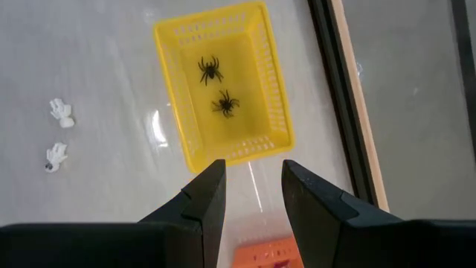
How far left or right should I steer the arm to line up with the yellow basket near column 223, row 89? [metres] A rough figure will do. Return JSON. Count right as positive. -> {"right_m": -0.03}
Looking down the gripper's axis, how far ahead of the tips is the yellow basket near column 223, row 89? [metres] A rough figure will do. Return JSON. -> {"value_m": 0.19}
